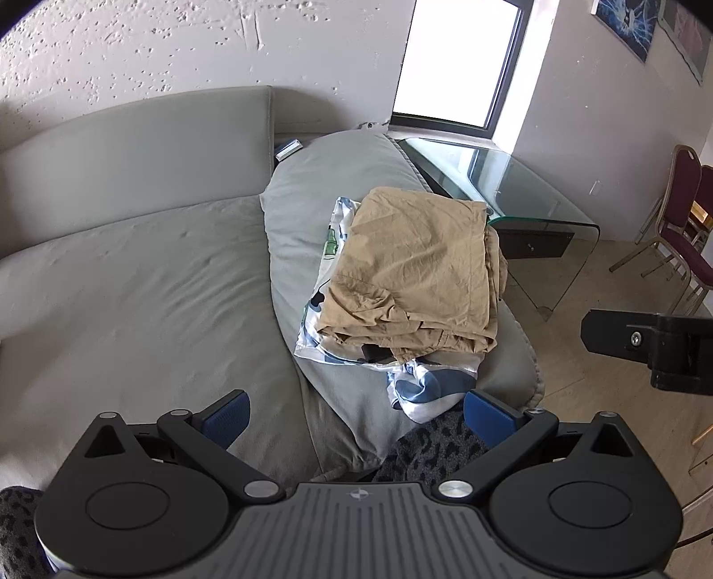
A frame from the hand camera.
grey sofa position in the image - 133,276
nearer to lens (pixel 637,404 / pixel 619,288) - pixel 637,404
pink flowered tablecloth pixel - not in view
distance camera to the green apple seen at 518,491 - not in frame
